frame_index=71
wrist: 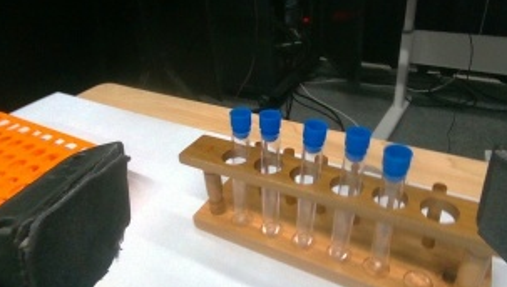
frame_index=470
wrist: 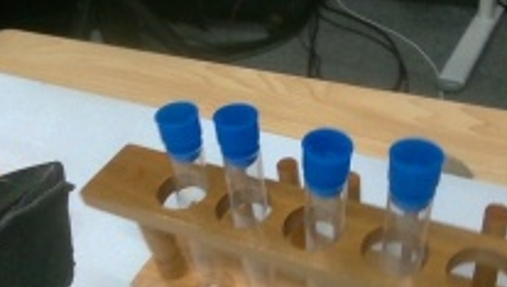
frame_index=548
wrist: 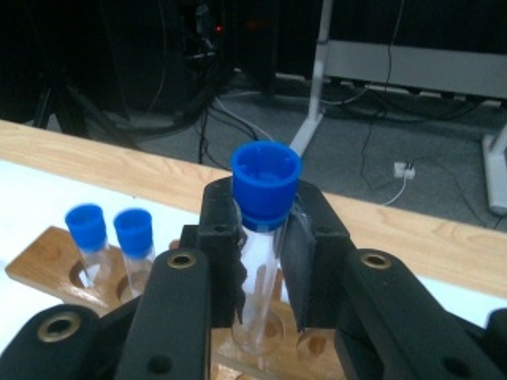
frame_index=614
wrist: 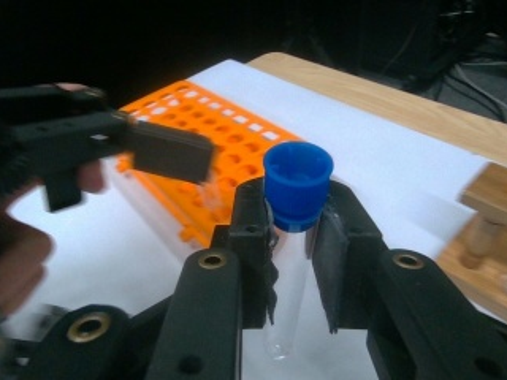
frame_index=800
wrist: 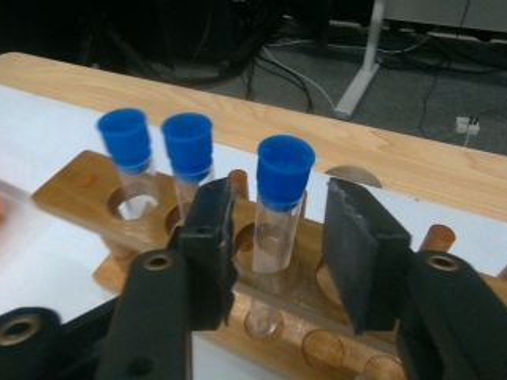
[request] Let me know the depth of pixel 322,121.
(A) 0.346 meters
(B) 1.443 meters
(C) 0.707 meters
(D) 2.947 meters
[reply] A
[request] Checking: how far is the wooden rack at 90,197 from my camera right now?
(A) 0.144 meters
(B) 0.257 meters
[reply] A
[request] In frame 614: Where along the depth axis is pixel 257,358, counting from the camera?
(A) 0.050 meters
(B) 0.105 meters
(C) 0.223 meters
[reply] C
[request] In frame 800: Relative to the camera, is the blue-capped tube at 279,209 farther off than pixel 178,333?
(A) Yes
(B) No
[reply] A
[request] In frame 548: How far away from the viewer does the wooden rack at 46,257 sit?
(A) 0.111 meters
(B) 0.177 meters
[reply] B
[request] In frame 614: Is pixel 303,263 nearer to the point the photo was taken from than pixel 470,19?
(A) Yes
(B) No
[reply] A
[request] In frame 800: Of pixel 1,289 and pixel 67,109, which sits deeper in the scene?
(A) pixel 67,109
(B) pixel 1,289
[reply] A
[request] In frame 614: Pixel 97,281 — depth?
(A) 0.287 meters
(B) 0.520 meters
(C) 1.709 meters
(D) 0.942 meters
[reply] A
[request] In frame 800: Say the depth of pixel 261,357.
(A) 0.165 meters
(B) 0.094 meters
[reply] A
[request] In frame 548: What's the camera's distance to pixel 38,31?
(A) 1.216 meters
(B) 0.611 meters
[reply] A
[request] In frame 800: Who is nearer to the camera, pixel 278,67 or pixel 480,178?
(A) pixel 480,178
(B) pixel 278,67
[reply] A
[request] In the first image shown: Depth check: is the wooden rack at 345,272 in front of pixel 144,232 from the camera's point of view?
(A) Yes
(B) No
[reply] A
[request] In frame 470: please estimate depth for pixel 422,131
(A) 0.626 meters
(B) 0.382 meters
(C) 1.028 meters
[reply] B
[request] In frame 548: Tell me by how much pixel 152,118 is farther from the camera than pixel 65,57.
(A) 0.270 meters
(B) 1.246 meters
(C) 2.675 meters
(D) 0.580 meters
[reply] A
